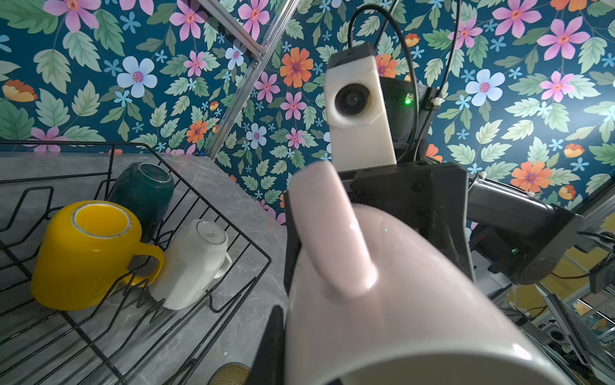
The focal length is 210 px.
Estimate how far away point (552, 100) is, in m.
0.569
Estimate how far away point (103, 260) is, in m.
0.233
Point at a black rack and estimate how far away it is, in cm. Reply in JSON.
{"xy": [129, 290], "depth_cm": 28.2}
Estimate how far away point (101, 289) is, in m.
0.258
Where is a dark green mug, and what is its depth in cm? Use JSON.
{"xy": [142, 191], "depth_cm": 31.1}
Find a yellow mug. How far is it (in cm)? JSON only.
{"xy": [90, 245], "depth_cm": 22.1}
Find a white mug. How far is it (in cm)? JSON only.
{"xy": [197, 257], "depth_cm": 28.8}
